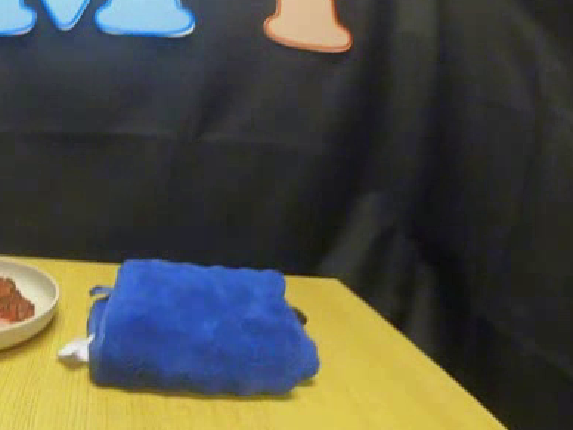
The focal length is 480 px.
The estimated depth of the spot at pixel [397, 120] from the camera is 88.3 cm.
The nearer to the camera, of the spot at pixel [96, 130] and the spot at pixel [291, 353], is the spot at pixel [291, 353].
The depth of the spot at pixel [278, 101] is 80.2 cm.
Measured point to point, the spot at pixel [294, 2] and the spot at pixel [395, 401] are 71.2 cm apart.
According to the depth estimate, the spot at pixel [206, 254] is 80.2 cm from the camera.
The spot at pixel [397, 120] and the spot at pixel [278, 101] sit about 23.7 cm from each other.
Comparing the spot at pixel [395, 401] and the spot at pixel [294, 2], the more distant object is the spot at pixel [294, 2].
